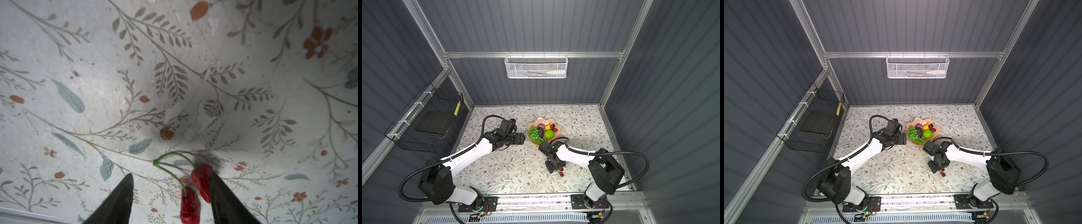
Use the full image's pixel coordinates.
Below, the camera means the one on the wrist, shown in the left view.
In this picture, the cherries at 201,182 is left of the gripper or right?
Right!

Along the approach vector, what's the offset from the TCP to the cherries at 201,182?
Estimated 0.7 centimeters.

